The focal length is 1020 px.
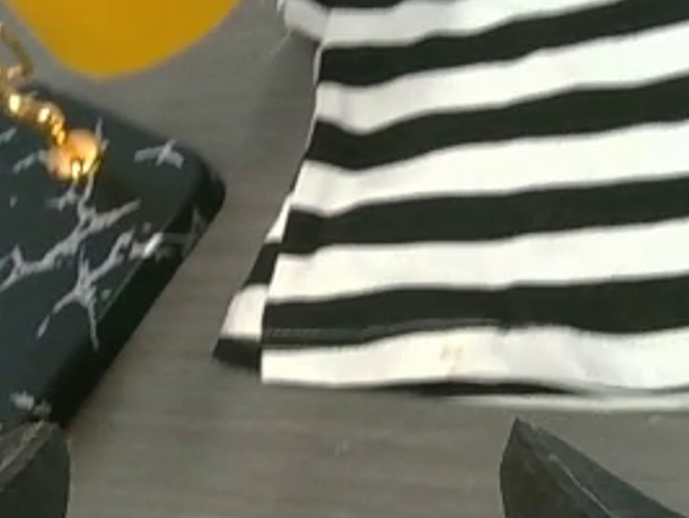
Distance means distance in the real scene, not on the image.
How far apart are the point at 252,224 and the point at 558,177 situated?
0.123 metres

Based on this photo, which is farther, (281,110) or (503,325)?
(281,110)

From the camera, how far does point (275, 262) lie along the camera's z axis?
0.369 metres

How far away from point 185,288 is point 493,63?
14.6 cm

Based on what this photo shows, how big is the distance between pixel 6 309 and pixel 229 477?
0.422ft

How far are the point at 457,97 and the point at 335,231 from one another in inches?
2.67

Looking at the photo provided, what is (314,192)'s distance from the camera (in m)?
0.379

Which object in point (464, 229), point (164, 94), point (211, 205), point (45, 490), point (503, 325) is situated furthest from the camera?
point (164, 94)

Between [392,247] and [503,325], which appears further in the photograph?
[392,247]

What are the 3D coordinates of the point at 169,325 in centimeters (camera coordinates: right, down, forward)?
(-6.9, 2.6, 39.7)

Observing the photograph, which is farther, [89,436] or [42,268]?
[42,268]

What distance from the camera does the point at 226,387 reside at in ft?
1.220

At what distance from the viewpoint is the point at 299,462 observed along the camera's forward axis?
344 mm

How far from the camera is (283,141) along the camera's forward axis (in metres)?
0.420

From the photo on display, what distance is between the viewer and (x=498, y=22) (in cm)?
39.1

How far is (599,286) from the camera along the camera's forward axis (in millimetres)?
321

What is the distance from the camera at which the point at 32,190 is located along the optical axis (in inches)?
17.39

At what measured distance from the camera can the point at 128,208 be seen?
16.18 inches

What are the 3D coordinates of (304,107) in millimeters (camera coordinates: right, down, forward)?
(-17, -62, 424)

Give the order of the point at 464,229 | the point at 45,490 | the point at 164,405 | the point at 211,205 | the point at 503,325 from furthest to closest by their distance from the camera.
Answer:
the point at 211,205 → the point at 164,405 → the point at 464,229 → the point at 503,325 → the point at 45,490

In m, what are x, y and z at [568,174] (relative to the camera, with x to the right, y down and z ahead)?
(0.075, -0.028, 0.347)

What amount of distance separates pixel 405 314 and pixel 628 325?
0.071 m

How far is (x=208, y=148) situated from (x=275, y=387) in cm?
12.3
